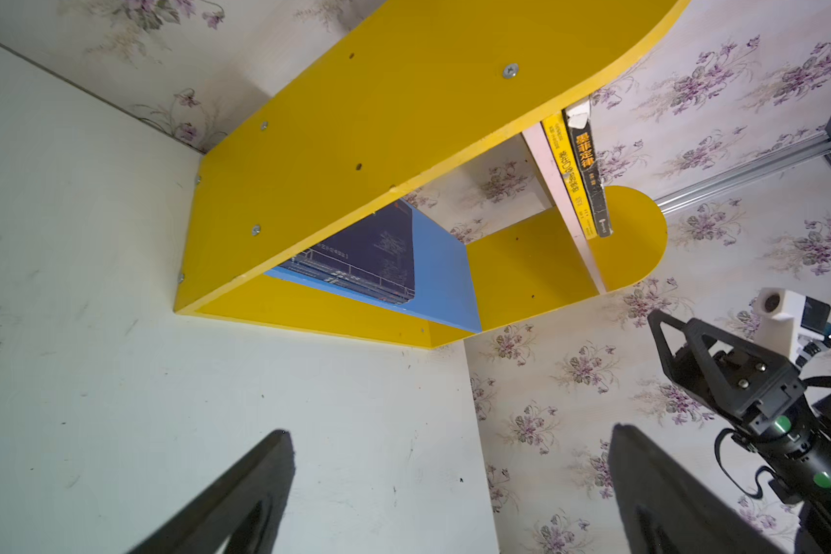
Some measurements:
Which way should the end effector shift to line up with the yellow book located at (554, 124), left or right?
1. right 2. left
1
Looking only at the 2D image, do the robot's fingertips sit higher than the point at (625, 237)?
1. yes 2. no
2
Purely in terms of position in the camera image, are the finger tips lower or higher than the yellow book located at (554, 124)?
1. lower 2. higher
1
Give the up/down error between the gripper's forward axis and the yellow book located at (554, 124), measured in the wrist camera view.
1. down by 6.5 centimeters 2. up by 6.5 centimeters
2
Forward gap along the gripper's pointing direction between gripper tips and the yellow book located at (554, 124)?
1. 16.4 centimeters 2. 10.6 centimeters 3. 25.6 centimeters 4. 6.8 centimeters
1
